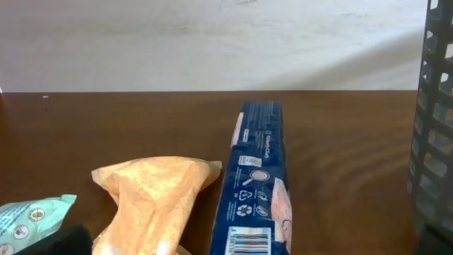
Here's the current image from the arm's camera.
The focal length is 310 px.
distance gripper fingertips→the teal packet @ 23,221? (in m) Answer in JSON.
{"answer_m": 0.294}
